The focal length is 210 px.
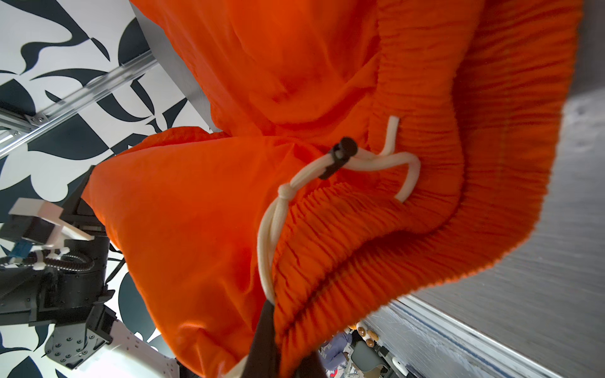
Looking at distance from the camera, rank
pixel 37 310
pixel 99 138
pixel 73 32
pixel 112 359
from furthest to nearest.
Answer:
1. pixel 99 138
2. pixel 73 32
3. pixel 112 359
4. pixel 37 310

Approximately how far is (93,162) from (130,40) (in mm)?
370

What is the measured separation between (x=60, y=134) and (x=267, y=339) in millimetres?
933

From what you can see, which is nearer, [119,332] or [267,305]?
[267,305]

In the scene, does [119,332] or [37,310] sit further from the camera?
[119,332]

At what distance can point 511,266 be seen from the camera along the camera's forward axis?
142 millimetres

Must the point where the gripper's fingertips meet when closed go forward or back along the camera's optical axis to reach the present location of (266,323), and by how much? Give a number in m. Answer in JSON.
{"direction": "back", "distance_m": 0.023}

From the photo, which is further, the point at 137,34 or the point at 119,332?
the point at 137,34

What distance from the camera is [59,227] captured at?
275 mm

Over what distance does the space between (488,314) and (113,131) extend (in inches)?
37.64

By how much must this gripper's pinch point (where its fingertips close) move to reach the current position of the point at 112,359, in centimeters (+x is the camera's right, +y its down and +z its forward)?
(-31.1, 22.9, 28.0)

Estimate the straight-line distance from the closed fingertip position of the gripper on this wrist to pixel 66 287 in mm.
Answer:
409

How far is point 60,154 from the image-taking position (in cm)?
65.2

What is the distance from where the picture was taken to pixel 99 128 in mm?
684

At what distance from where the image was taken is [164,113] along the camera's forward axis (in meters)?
0.75

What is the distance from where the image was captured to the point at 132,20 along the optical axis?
56.8cm

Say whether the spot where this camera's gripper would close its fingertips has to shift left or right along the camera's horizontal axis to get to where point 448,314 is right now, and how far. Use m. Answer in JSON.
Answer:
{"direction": "right", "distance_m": 0.195}

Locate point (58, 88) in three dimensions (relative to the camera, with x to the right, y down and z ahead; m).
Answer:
(-0.642, -0.270, 0.589)

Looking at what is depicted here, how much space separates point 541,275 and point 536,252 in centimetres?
2.3

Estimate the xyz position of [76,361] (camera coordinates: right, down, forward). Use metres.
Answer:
(-0.344, 0.258, 0.342)

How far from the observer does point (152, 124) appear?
0.73 meters

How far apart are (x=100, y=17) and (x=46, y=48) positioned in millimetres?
136

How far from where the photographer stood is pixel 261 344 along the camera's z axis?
65mm

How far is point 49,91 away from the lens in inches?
22.82

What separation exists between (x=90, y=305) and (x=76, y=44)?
0.58 metres

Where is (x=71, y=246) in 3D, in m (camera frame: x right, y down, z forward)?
(-0.322, 0.076, 0.313)

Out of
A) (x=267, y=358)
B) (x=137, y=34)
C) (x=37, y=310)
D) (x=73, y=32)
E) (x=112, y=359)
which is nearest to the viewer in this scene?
(x=267, y=358)
